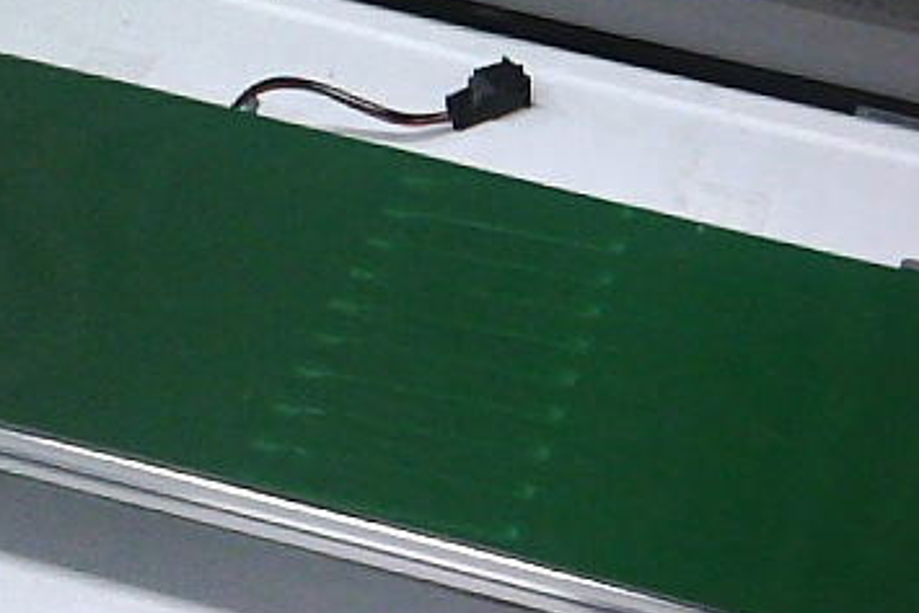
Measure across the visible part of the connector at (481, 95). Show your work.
Real size ~ 3.9 cm
Opposite edges: (449, 109), (528, 77)
Apparent size = sqrt((528 - 449)**2 + (109 - 77)**2) = 85 px
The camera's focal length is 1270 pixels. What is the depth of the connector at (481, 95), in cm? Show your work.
Distance = focal length * real size / apparent size = 1270 * 3.9 / 85 = 58.3 cm
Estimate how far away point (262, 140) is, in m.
0.436
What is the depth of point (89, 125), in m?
0.435
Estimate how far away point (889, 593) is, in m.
0.347
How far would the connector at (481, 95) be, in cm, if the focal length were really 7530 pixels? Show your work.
Distance = focal length * real size / apparent size = 7530 * 3.9 / 85 = 345.5 cm
